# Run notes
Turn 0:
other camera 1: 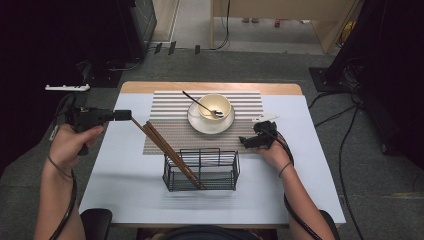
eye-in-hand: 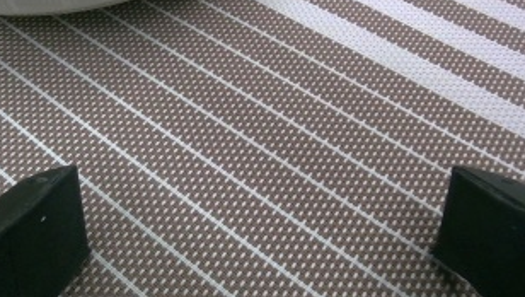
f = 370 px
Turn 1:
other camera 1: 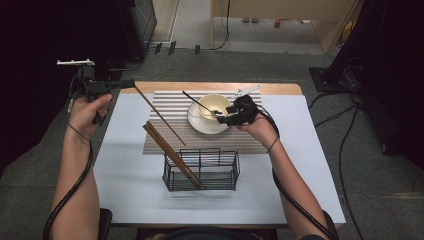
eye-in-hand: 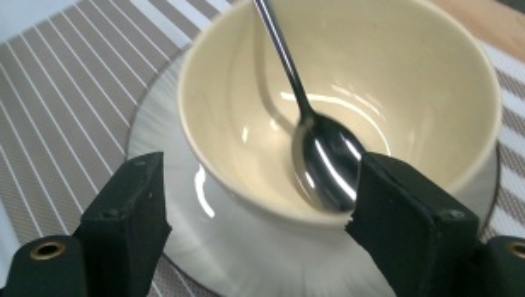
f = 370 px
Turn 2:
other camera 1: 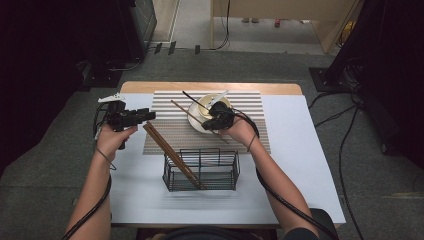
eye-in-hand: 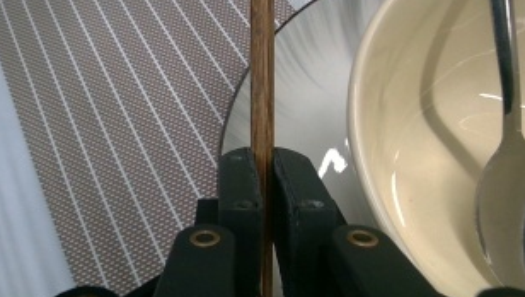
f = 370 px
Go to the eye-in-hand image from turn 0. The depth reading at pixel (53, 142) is 10.5 cm.
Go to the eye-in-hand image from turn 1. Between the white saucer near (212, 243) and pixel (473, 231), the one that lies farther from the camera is the white saucer near (212, 243).
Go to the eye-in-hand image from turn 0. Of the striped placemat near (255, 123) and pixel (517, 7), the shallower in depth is the striped placemat near (255, 123).
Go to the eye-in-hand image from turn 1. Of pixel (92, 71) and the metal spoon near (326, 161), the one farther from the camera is pixel (92, 71).
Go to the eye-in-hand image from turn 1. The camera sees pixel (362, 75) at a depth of 19.6 cm.
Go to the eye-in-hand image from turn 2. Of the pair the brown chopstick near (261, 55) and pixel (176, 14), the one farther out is pixel (176, 14).
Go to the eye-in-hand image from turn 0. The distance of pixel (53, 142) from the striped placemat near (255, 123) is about 6.0 cm.
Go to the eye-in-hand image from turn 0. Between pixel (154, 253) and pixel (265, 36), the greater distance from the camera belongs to pixel (265, 36).
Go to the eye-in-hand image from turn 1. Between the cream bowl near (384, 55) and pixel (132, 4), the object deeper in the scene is pixel (132, 4).
